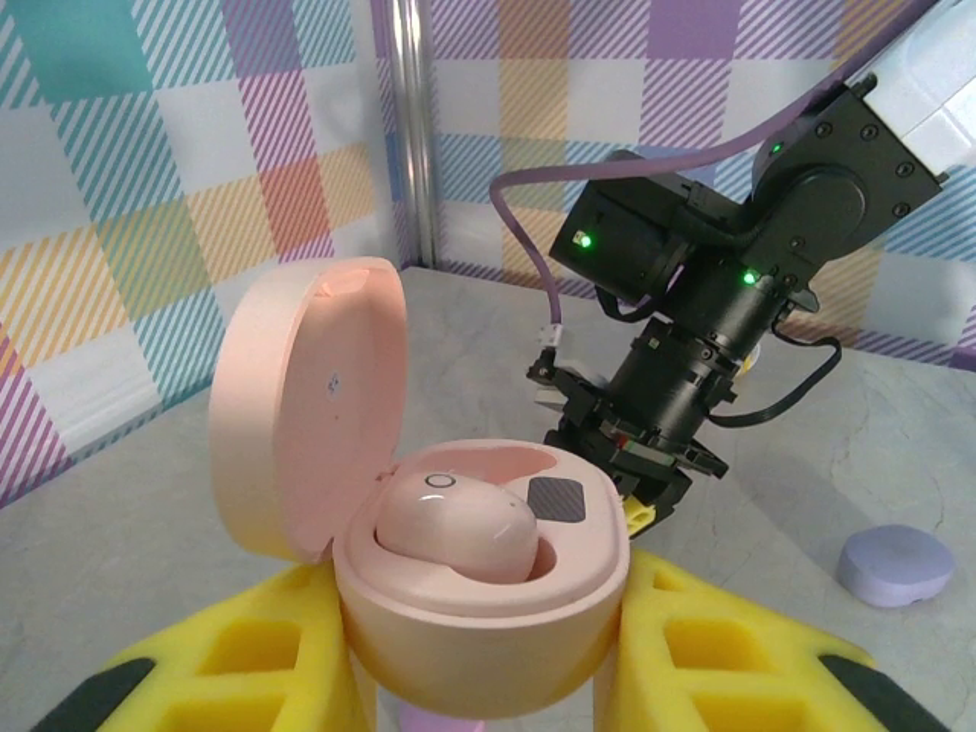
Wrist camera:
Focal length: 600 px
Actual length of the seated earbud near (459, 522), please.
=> 21 millimetres
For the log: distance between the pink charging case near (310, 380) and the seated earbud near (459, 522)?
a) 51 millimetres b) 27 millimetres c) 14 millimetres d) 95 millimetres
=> b
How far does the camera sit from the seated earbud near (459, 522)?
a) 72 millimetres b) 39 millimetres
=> a
